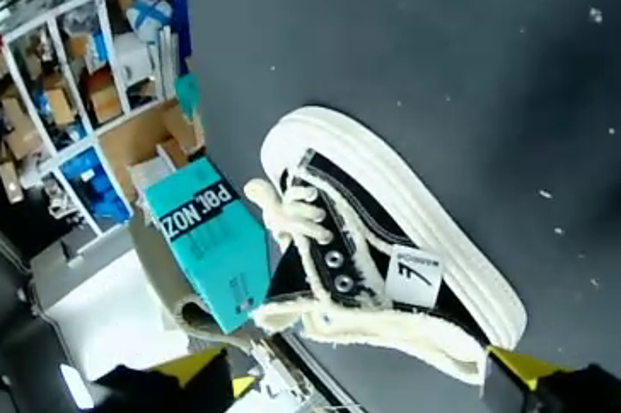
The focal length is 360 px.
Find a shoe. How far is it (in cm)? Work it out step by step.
Location: (350, 215)
Opposite edges: (261, 211), (499, 272)
Span in pixels = √((499 − 261)² + (272 − 211)²) = 246 px
Actual span ≈ 17.8 cm
Depth = focal length × actual span / span in pixels = 360 × 17.8 / 246 = 26.0 cm
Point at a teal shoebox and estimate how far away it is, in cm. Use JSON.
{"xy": [217, 241], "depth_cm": 55.9}
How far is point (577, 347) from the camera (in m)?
0.202
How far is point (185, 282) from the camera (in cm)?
179.7
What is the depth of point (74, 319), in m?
3.094
